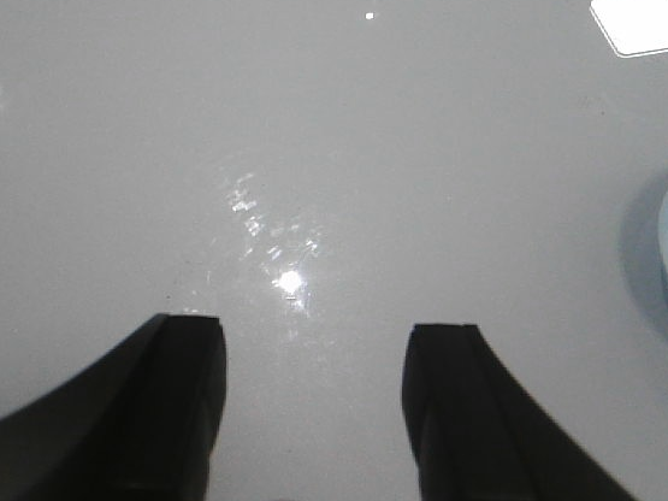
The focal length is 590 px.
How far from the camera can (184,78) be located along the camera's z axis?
1.720 ft

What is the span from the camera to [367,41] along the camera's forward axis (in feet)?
1.733

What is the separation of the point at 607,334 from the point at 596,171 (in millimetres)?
126

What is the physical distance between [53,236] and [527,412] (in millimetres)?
427

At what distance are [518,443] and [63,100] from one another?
0.541m

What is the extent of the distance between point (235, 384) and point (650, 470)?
0.233 m

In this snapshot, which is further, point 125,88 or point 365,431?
point 125,88

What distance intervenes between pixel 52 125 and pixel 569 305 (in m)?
0.438

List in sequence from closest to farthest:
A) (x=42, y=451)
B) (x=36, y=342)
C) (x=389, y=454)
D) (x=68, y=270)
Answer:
(x=42, y=451), (x=389, y=454), (x=36, y=342), (x=68, y=270)

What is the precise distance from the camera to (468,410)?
0.297 feet

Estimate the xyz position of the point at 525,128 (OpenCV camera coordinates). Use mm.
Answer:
(146, -94, 454)

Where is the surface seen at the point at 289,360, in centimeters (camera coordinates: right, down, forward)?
(-2.8, 6.8, 37.1)

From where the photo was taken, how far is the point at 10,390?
14.87 inches

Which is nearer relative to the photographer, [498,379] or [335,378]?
[498,379]

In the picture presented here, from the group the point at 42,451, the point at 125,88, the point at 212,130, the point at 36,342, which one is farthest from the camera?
the point at 125,88

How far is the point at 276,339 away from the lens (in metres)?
0.379

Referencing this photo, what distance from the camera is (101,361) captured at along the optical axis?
9.4 cm

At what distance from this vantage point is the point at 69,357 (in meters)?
0.387

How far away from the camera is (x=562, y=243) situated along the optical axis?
0.397 m

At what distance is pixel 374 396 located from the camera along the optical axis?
0.354 m

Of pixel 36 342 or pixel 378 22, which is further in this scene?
pixel 378 22

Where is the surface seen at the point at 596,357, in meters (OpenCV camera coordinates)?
(0.153, 0.062, 0.355)
